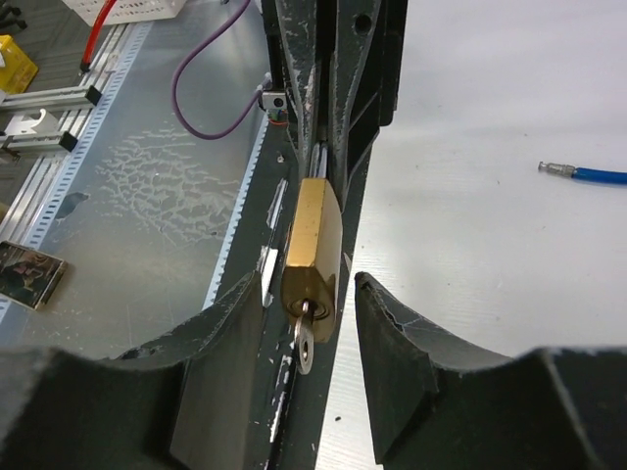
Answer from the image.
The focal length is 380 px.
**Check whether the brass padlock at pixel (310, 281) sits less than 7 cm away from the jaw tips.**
yes

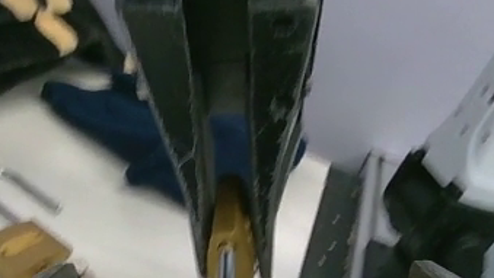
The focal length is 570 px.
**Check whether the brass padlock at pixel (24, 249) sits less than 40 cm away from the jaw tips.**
yes

